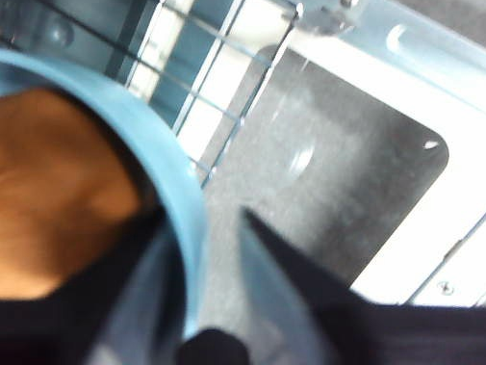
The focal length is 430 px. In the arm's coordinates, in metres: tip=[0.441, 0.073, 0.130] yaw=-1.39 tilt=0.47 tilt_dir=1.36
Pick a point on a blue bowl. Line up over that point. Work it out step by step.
Blue bowl: pixel (181, 193)
Going straight down, the gripper lands at: (206, 216)
Gap right in the picture ≈ 0.001 m
Gap up in the picture ≈ 0.013 m
Picture right, in the arm's axes = (cos(yaw), sin(yaw)) = (cos(-1.39), sin(-1.39)) = (0.180, -0.984)
Picture up, in the arm's axes = (-sin(yaw), cos(yaw)) = (0.984, 0.180)
Move = gap right × picture right + gap up × picture up = 0.001 × (0.180, -0.984) + 0.013 × (0.984, 0.180) = (0.013, 0.001) m
Target = tip + move = (0.441, 0.073) + (0.013, 0.001) = (0.454, 0.074) m
Length of the move = √(0.013² + 0.001²) = 0.013 m
Lined up before moving (within 0.02 m)? 0.013 < 0.02, so yes
